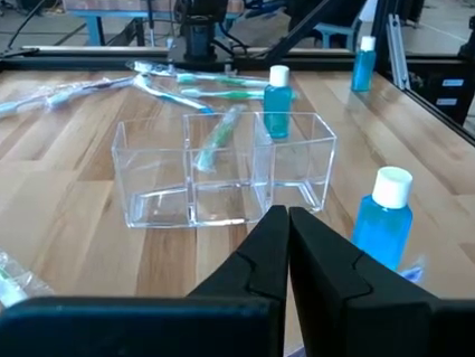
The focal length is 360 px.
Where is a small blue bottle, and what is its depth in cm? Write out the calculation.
Pixel: (366, 57)
Opposite edges: (360, 91), (369, 35)
Apparent span = √((369 - 360)² + (91 - 35)²) = 57 px
Physical span ≈ 10.8 cm
Depth = focal length × physical span / apparent span = 360 × 10.8 / 57 = 68.2 cm
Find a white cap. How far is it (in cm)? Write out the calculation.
Pixel: (392, 182)
Opposite edges: (387, 207), (397, 168)
Apparent span = √((397 - 387)² + (207 - 168)²) = 40 px
Physical span ≈ 2.8 cm
Depth = focal length × physical span / apparent span = 360 × 2.8 / 40 = 25.2 cm
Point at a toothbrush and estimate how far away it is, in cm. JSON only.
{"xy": [142, 80], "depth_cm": 69.1}
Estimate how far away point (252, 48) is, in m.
0.825
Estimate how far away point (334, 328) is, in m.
0.063
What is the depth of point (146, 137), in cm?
51.0
